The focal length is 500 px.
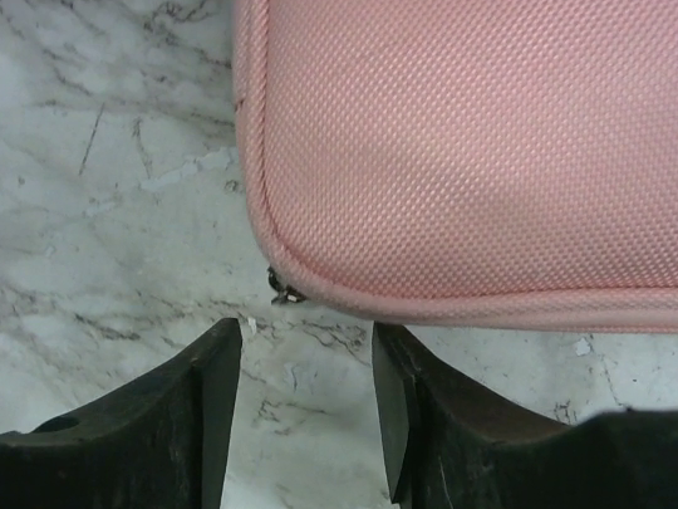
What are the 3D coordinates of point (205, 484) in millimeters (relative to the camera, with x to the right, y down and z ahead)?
(-28, 48, 102)

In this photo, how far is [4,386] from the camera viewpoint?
212 millimetres

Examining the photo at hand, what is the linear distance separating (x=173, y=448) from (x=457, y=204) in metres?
0.069

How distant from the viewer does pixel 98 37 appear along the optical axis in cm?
20.8

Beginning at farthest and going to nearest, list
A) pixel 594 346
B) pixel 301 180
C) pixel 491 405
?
pixel 594 346
pixel 301 180
pixel 491 405

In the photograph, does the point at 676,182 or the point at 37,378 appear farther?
the point at 37,378

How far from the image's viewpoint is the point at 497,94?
0.322 feet

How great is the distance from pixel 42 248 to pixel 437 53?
18.9 cm

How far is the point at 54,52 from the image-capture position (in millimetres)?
210

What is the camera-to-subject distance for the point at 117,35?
0.208 meters

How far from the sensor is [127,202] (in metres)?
0.208

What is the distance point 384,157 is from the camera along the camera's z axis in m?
0.099

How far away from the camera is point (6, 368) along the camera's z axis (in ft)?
0.695

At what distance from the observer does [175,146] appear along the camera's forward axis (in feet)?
0.678

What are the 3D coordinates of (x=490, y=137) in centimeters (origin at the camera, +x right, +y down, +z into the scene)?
(3.0, -2.3, 9.8)

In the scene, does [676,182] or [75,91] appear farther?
[75,91]

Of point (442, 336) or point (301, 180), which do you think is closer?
point (301, 180)

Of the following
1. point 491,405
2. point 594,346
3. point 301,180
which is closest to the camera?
point 491,405

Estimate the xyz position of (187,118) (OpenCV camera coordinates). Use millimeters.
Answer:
(-63, -57, 206)

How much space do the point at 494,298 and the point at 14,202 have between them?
0.681ft

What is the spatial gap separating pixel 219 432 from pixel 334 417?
0.308ft

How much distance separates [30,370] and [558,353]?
224mm

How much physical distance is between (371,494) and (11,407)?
0.530ft
